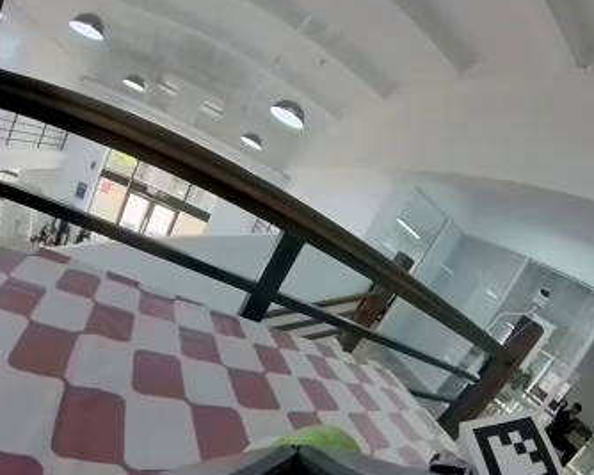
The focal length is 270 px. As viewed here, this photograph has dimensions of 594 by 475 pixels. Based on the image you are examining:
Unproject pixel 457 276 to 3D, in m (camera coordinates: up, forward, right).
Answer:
(-0.488, 3.772, 2.472)

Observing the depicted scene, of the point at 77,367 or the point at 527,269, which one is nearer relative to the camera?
the point at 77,367

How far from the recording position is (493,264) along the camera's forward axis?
11.116 feet

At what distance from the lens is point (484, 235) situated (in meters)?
3.578

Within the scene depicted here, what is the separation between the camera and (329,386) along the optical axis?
456mm

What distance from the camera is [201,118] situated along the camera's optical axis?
5.714m

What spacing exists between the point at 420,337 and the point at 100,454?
4.288m

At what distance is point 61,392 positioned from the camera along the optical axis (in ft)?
0.580

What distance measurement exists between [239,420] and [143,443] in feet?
0.398

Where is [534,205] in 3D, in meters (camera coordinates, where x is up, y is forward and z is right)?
(0.421, 2.026, 2.094)

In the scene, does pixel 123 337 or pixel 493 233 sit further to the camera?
pixel 493 233

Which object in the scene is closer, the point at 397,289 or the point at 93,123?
the point at 93,123

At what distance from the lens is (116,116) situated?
48.1 centimetres

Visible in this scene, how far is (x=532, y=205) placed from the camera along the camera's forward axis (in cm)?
204.9

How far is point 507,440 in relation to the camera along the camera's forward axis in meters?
0.127

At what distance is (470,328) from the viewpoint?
3.245ft

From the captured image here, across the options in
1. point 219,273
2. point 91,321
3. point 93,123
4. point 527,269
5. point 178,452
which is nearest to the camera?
point 178,452

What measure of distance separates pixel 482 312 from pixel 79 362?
417.9 cm

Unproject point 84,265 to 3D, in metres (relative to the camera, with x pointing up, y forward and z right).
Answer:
(-0.030, 0.421, -0.388)

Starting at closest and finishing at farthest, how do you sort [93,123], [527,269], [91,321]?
1. [91,321]
2. [93,123]
3. [527,269]

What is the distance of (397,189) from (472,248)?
159.0 cm

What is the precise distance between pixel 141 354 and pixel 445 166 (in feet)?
10.044

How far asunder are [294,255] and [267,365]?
30.1cm
